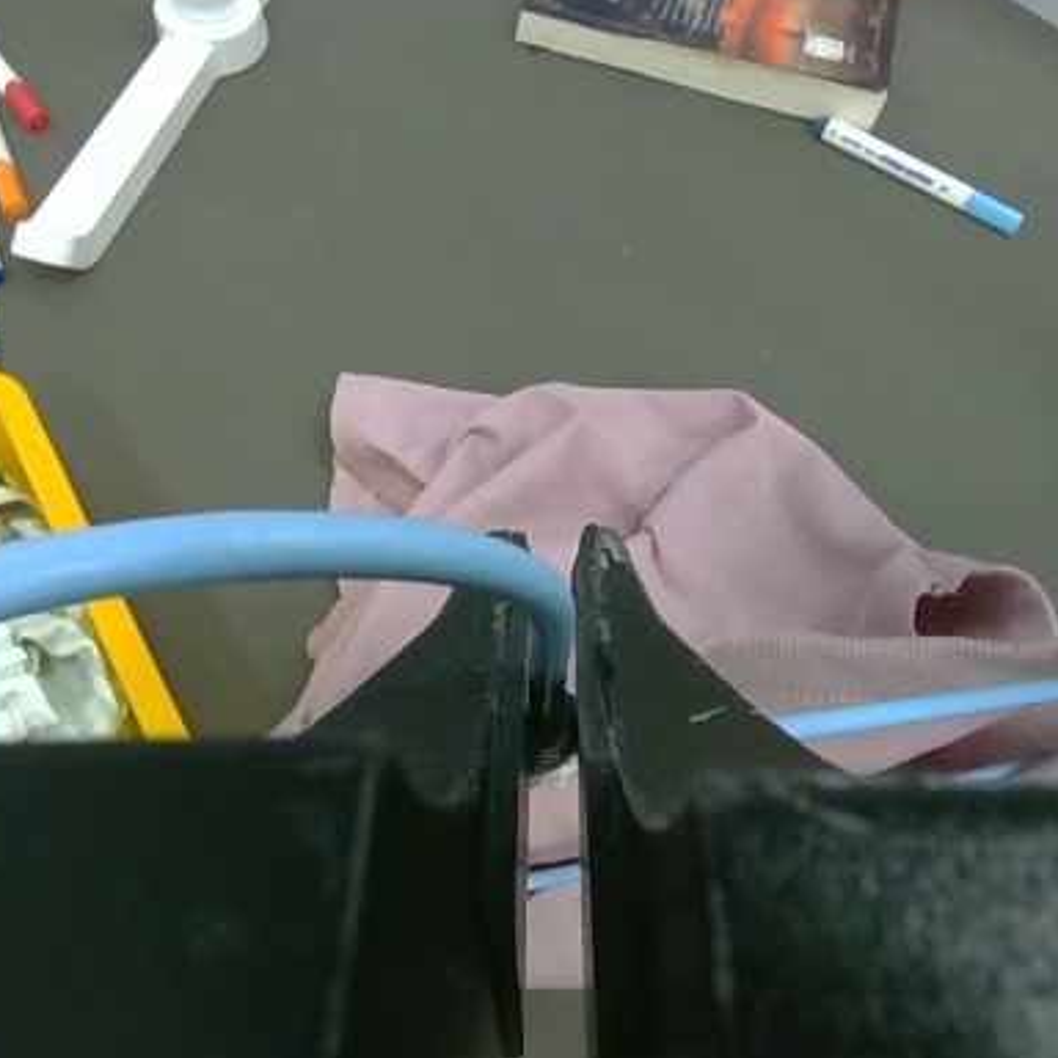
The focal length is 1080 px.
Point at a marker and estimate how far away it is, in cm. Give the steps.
Pixel: (838, 133)
Endpoints: (820, 124), (1019, 226)
Size in the image = sqrt((1019 - 820)^2 + (226 - 124)^2) = 224 px
Physical size: about 12.0 cm
Depth = focal length * physical size / size in the image = 1080 * 12.0 / 224 = 57.9 cm
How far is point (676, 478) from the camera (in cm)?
45.3
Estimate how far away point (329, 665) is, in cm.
39.9
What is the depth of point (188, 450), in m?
0.468
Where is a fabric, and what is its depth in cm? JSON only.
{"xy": [775, 568], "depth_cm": 42.6}
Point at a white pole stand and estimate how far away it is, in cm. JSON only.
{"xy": [213, 28], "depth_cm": 57.4}
